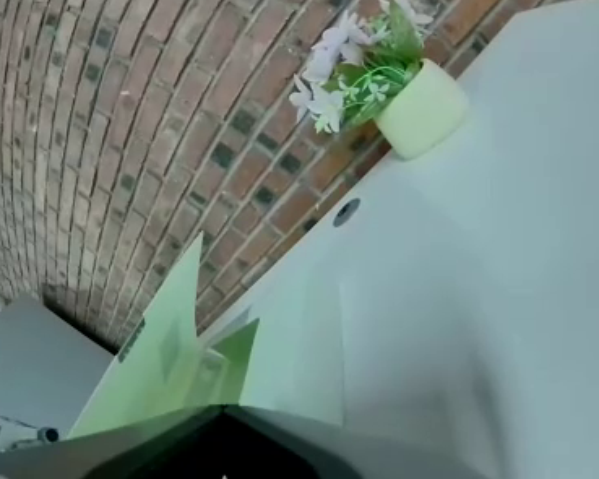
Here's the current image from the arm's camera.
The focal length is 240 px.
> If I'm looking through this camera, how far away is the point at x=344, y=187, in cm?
50.3
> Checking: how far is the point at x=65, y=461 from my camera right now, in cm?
2.7
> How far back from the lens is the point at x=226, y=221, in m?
0.544
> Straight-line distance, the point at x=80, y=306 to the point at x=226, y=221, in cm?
82.9
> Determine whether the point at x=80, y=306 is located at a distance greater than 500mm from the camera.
Yep.
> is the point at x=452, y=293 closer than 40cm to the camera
Yep.
